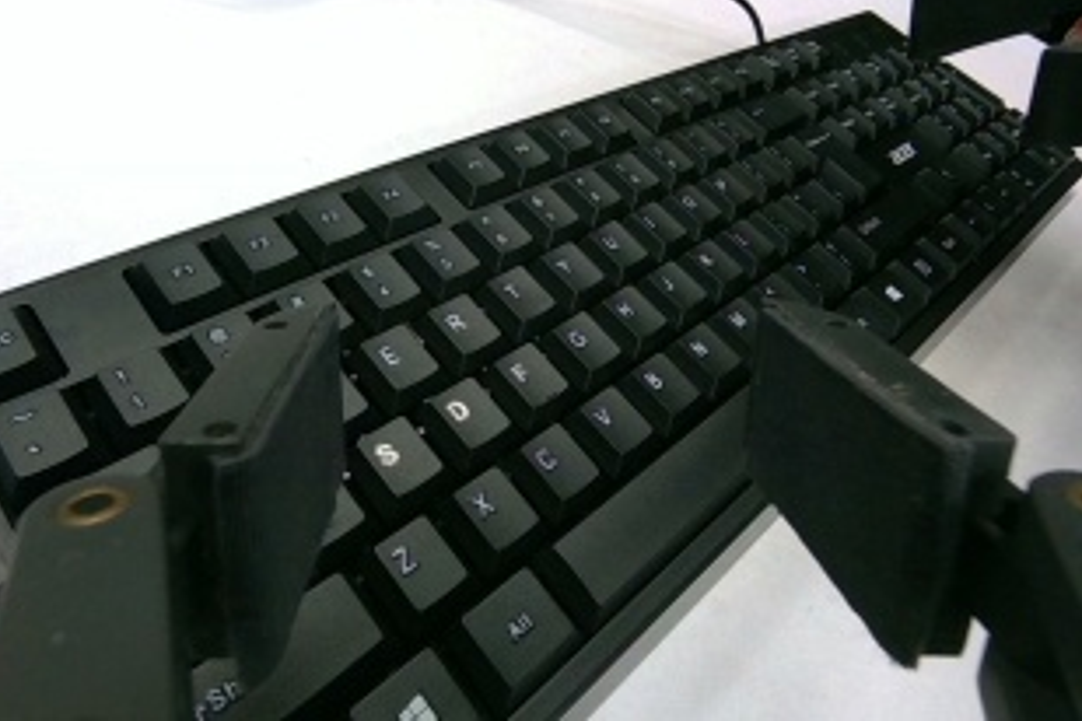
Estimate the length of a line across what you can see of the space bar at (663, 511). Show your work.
Real size ≈ 1.6 cm
Edge pixels: (635, 481), (688, 537)
Apparent size = √((688 − 635)² + (537 − 481)²) = 77 px
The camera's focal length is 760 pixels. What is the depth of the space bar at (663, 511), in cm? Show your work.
Depth = focal length × real size / apparent size = 760 × 1.6 / 77 = 15.8 cm
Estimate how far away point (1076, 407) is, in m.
0.253
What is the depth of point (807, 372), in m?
0.089
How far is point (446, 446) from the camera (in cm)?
15.8
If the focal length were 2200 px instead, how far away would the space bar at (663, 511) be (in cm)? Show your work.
Depth = focal length × real size / apparent size = 2200 × 1.6 / 77 = 45.7 cm
